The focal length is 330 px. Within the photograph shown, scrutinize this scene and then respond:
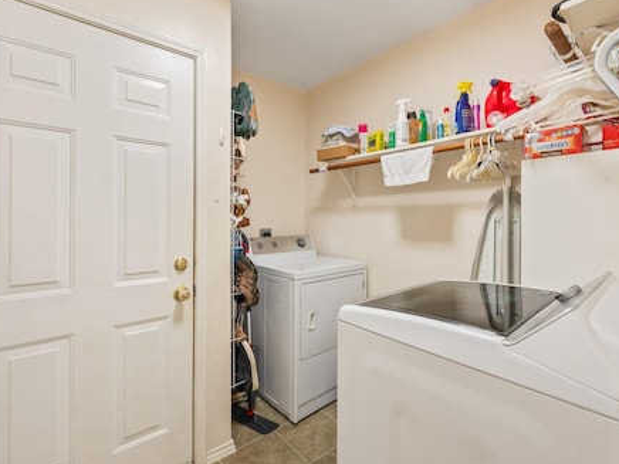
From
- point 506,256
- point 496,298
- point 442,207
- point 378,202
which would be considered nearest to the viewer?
point 496,298

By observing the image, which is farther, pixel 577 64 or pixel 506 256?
pixel 506 256

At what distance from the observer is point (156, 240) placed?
5.41 feet

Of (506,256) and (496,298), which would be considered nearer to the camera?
(496,298)

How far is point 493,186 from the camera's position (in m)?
1.89

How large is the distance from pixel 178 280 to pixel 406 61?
2.09m

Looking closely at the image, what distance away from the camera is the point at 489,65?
75.0 inches

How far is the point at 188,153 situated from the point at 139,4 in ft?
2.30

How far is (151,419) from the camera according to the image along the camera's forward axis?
5.39 feet

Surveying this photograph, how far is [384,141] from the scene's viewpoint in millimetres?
2360

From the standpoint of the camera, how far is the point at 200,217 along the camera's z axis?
5.81ft

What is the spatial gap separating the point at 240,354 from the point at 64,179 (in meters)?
1.40

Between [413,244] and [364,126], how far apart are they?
0.97 m

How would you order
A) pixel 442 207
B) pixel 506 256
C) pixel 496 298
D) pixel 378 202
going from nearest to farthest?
1. pixel 496 298
2. pixel 506 256
3. pixel 442 207
4. pixel 378 202

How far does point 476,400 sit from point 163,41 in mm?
1902

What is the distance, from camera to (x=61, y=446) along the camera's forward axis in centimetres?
143

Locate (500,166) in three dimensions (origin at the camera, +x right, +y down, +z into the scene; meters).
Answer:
(0.99, -0.34, 1.68)

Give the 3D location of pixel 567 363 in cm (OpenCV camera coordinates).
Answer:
(48, 25, 61)

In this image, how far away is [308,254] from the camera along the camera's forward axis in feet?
9.59

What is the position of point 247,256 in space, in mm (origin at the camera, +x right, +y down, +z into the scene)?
(-389, 153, 2176)

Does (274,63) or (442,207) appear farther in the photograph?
(274,63)

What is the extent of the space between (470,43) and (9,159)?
7.88 ft

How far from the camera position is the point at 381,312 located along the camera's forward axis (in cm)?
93
